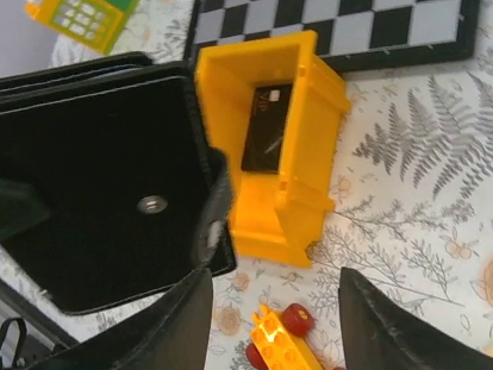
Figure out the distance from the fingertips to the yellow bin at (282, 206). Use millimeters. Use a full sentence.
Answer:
The distance from the fingertips to the yellow bin at (282, 206) is 194 mm.
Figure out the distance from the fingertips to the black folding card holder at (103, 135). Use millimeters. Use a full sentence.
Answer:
The distance from the fingertips to the black folding card holder at (103, 135) is 69 mm.
